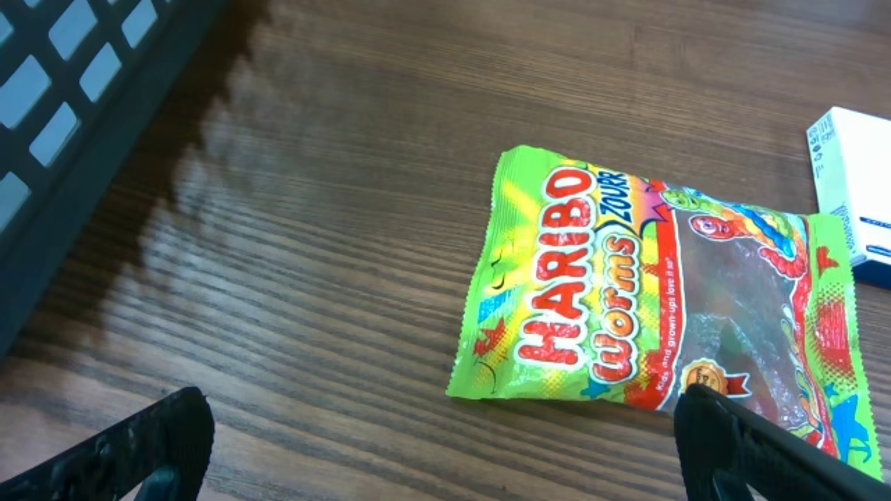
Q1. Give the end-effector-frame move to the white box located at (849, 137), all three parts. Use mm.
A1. right: 232, then up: 18, then forward: 190

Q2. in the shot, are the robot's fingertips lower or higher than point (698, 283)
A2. lower

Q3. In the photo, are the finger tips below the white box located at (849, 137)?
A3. yes

